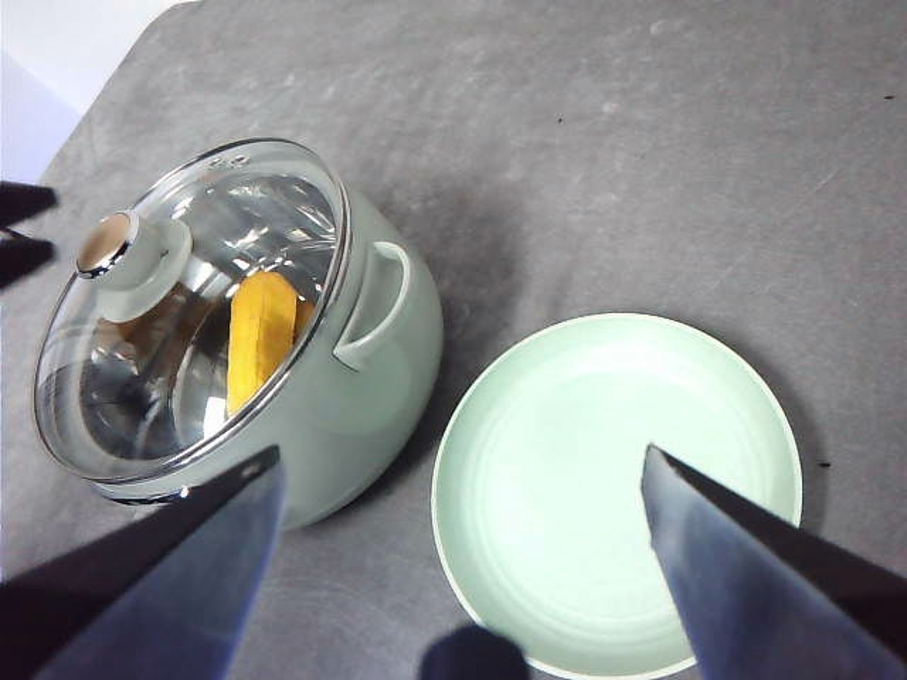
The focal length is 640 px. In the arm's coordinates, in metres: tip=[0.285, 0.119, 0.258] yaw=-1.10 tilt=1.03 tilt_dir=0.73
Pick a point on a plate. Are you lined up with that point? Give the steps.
Plate: at (540, 524)
Going straight down, the gripper lands at: (644, 648)
Gap right in the image ≈ -0.050 m
Gap up in the image ≈ 0.068 m
Image right, in the arm's axes = (cos(yaw), sin(yaw)) = (cos(-1.10), sin(-1.10)) = (0.454, -0.891)
Image up, in the arm's axes = (-sin(yaw), cos(yaw)) = (0.891, 0.454)
Move = gap right × image right + gap up × image up = -0.050 × (0.454, -0.891) + 0.068 × (0.891, 0.454) = (0.038, 0.075) m
New position = tip + move = (0.285, 0.119) + (0.038, 0.075) = (0.323, 0.194) m
Length of the move = √(0.038² + 0.075²) = 0.084 m
Lined up (within 0.02 m)? 0.084 ≥ 0.02, so no
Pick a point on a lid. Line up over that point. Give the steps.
Lid: at (131, 386)
Going straight down, the gripper lands at: (644, 648)
Gap right in the image ≈ -0.312 m
Gap up in the image ≈ 0.169 m
Image right, in the arm's axes = (cos(yaw), sin(yaw)) = (cos(-1.10), sin(-1.10)) = (0.454, -0.891)
Image up, in the arm's axes = (-sin(yaw), cos(yaw)) = (0.891, 0.454)
Move = gap right × image right + gap up × image up = -0.312 × (0.454, -0.891) + 0.169 × (0.891, 0.454) = (0.009, 0.355) m
New position = tip + move = (0.285, 0.119) + (0.009, 0.355) = (0.294, 0.474) m
Length of the move = √(0.009² + 0.355²) = 0.355 m
Lined up to begin with (within 0.02 m)? 0.355 ≥ 0.02, so no
